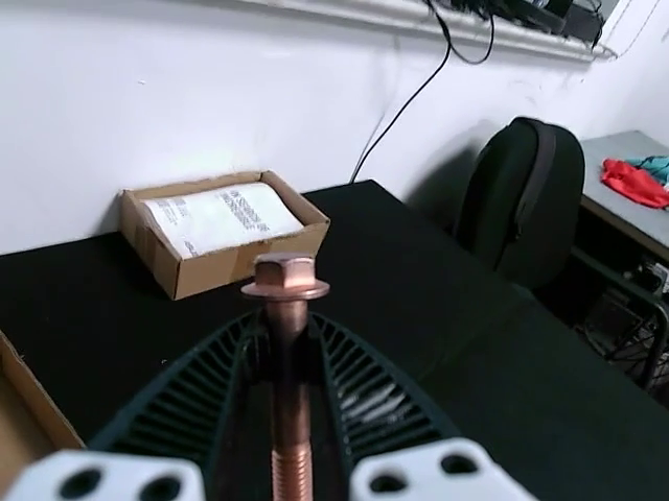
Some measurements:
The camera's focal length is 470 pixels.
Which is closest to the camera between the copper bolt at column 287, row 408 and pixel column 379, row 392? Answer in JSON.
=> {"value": "pixel column 379, row 392"}
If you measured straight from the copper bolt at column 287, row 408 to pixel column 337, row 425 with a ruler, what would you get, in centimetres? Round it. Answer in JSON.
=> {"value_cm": 5}
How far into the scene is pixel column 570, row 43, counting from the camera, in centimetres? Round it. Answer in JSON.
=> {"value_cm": 98}
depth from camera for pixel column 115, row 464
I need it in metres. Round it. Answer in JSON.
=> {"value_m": 0.07}
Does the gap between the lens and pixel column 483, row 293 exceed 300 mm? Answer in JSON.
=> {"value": true}
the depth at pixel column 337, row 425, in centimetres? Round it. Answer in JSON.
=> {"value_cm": 9}
